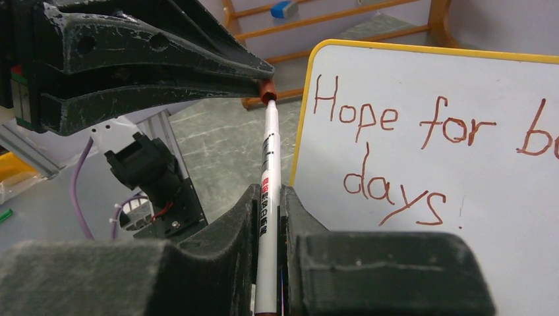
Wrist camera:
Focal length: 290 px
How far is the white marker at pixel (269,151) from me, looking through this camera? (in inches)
6 in
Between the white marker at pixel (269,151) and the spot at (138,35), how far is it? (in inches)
3 in
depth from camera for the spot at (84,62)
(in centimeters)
11 cm
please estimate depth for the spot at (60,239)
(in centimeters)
54 cm
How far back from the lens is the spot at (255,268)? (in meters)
0.11 m
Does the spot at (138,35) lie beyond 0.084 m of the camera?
yes
